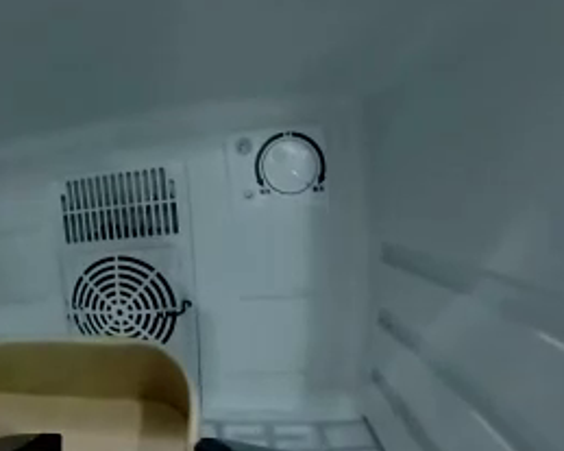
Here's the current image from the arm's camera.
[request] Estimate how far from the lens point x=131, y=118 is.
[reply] 8.2 inches.
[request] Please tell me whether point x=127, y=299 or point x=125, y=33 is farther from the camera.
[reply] My answer is point x=127, y=299.
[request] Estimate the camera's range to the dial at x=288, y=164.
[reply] Roughly 9.0 inches.
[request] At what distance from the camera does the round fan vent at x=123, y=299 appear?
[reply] 8.0 inches.
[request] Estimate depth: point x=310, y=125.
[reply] I'd estimate 9.0 inches.
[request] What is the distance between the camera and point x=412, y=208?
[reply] Roughly 7.4 inches.
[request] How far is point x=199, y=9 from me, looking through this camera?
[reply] Looks like 4.6 inches.
